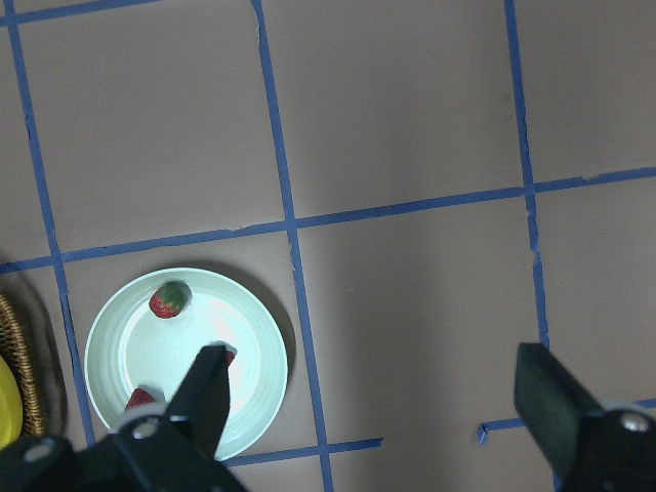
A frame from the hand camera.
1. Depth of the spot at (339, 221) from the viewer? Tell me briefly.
The estimated depth of the spot at (339, 221) from the camera is 474 mm.
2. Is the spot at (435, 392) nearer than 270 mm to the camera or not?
No
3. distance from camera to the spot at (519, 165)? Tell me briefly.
The distance from the camera to the spot at (519, 165) is 471 mm.
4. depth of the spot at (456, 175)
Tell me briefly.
The estimated depth of the spot at (456, 175) from the camera is 471 mm.
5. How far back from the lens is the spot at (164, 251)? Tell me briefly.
The spot at (164, 251) is at a depth of 477 mm.
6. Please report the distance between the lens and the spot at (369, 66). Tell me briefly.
Looking through the camera, the spot at (369, 66) is about 465 mm away.
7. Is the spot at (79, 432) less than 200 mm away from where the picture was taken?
No
